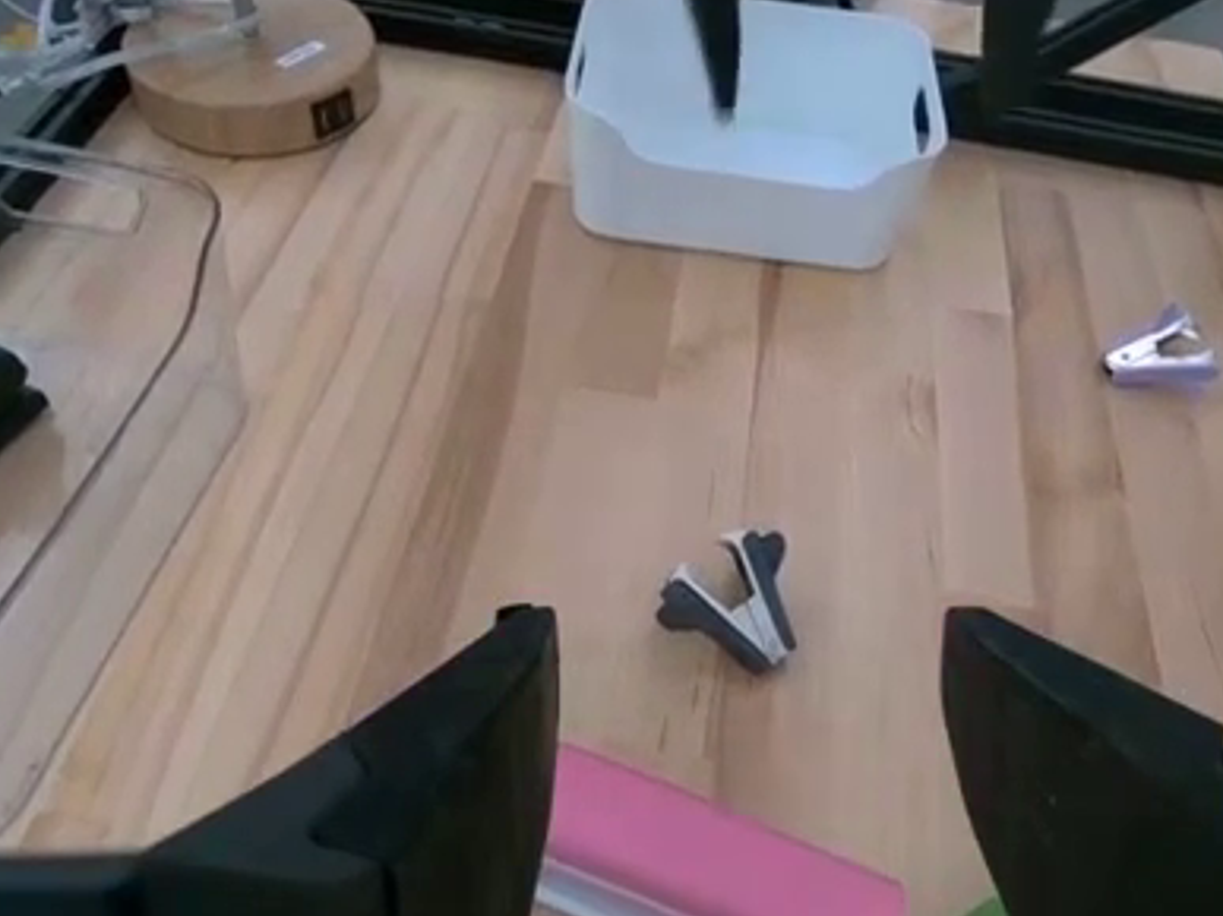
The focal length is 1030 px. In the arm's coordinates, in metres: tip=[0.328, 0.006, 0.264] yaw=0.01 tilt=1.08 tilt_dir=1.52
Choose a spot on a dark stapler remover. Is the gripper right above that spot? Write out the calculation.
Dark stapler remover: at (753, 633)
Spot straight below the gripper: below the picture
Error right in the picture ≈ 0.051 m
Error up in the picture ≈ 0.170 m
Picture right, in the arm's axes = (cos(yaw), sin(yaw)) = (cos(0.01), sin(0.01)) = (1.000, 0.010)
Picture up, in the arm's axes = (-sin(yaw), cos(yaw)) = (-0.010, 1.000)
Move = error right × picture right + error up × picture up = 0.051 × (1.000, 0.010) + 0.170 × (-0.010, 1.000) = (0.049, 0.171) m
Target = tip + move = (0.328, 0.006) + (0.049, 0.171) = (0.377, 0.177) m
Distance to move = √(0.049² + 0.171²) = 0.178 m
Lined up (within 0.02 m)? 0.178 ≥ 0.02, so no
